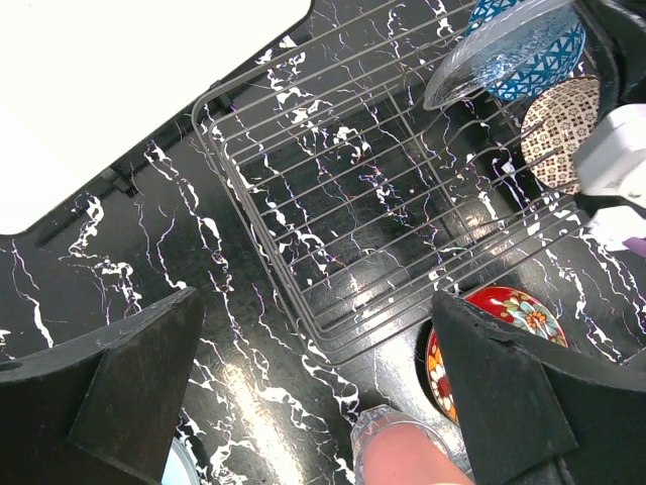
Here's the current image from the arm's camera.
Which edge of the photo, right or left, is the blue patterned bowl at (x=550, y=66) farther from?
a: right
b: left
b
If the robot was trying to centre the red floral plate at (x=512, y=305), did its aim overshoot to the left?
a: yes
b: no
a
If the image were mirrored left to right before planning, on which side, right or left, would the blue patterned bowl at (x=550, y=66) appear?
a: right
b: left
b
